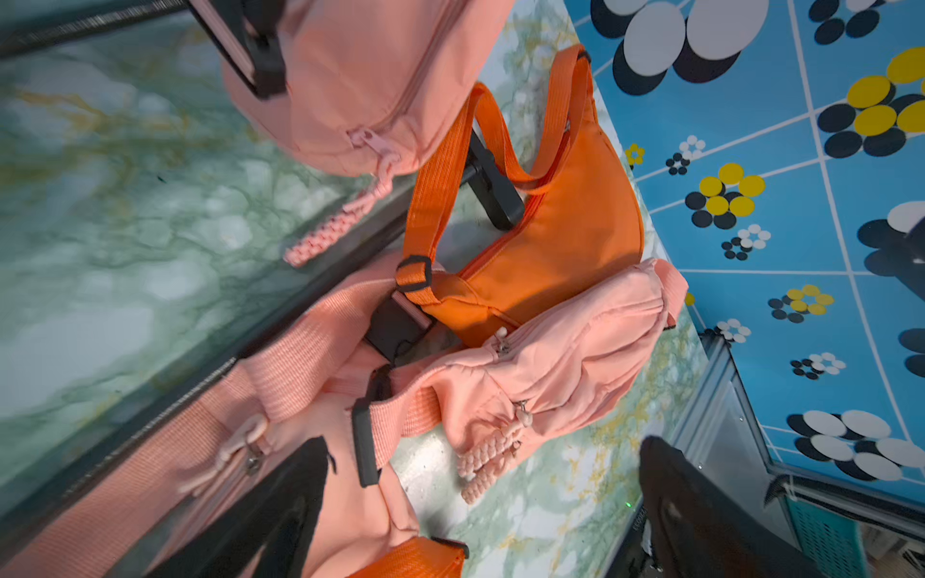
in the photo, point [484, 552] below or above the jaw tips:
below
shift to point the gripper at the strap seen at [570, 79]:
0.104 m to the right, 0.104 m up
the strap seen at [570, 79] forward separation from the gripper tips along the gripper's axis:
0.355 m
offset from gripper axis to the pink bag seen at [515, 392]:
0.029 m to the right, 0.098 m down
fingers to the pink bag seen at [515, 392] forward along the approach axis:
0.117 m
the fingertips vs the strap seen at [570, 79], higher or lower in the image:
lower
